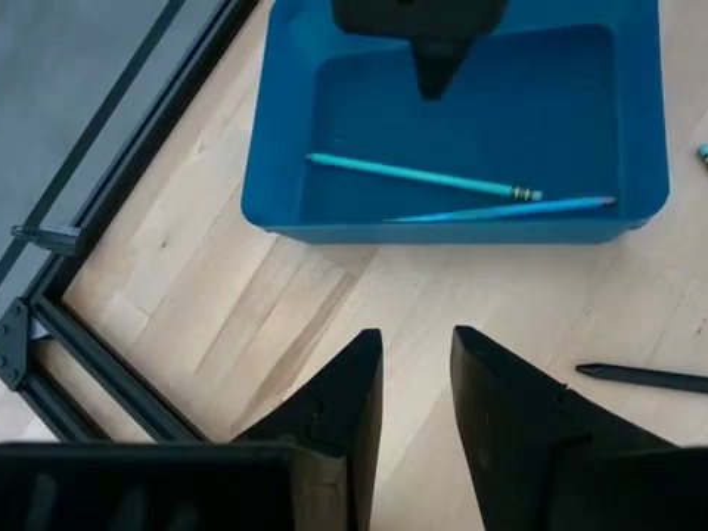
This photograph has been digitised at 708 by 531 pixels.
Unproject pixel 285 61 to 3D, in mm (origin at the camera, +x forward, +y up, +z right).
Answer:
(376, 160, -54)

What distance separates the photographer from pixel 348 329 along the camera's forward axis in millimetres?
352

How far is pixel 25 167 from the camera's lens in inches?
71.68

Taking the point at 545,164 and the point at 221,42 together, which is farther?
the point at 221,42

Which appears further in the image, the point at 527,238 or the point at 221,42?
the point at 221,42

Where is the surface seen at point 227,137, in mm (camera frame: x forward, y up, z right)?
(430, 114, -113)

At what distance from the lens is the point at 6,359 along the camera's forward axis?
1.381 ft

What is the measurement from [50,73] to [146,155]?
6.207 ft

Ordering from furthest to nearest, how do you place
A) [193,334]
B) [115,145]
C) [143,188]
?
[115,145] → [143,188] → [193,334]

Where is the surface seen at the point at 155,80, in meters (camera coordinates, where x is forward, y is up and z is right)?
(1.712, 0.660, -0.708)

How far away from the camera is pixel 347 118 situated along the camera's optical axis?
395 mm

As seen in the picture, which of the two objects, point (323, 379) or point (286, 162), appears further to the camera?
point (286, 162)

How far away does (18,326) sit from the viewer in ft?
1.394

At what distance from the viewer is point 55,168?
1769 mm

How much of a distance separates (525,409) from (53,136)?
84.92 inches

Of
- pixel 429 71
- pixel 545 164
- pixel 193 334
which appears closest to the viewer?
pixel 429 71

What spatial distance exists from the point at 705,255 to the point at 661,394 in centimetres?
9.0

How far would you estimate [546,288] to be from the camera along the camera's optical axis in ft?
1.030

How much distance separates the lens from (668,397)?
0.276 metres

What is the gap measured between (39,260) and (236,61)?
5.242 ft

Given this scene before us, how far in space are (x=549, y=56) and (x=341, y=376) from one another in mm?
356

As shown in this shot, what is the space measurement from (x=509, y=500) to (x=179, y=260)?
0.389 m

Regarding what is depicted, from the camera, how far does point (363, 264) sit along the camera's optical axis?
1.182ft
